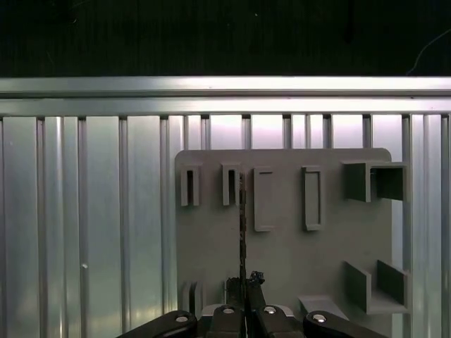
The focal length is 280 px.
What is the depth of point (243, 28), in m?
1.102
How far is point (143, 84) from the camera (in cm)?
26.5
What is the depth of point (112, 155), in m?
0.266
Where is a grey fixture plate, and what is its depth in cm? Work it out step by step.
Pixel: (301, 249)
Edges: (177, 242), (390, 242)
Apparent size = 390 - 177 = 213 px
Physical size ≈ 20.4 cm
Depth = focal length · physical size / apparent size = 280 · 20.4 / 213 = 26.8 cm
